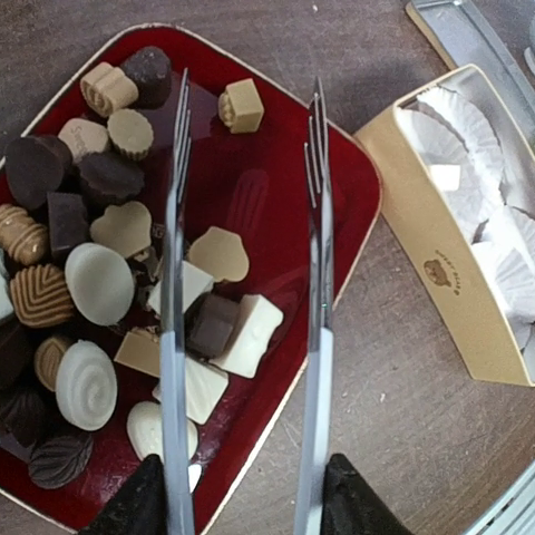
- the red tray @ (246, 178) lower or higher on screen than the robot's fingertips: higher
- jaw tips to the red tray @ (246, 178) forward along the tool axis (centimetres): 13.1
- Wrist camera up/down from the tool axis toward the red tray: up
